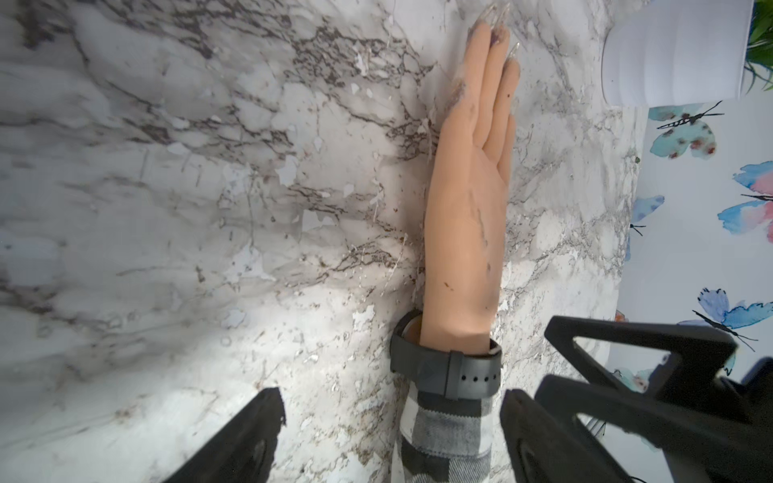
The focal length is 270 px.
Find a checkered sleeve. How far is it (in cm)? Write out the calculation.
Pixel: (444, 438)
Opposite edges: (400, 432), (491, 442)
Span in the image = sqrt((491 - 400)^2 + (442 - 432)^2) = 92 px
Actual span: about 5.1 cm
Depth = focal length * actual span / span in the image = 270 * 5.1 / 92 = 15.0 cm
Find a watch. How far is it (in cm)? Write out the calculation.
Pixel: (452, 374)
Opposite edges: (391, 339), (500, 383)
Span in the image = sqrt((500 - 391)^2 + (383 - 339)^2) = 118 px
Actual span: about 6.4 cm
Depth = focal length * actual span / span in the image = 270 * 6.4 / 118 = 14.6 cm
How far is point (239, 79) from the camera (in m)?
0.11
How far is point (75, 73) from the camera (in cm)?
8.1
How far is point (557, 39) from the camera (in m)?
0.26
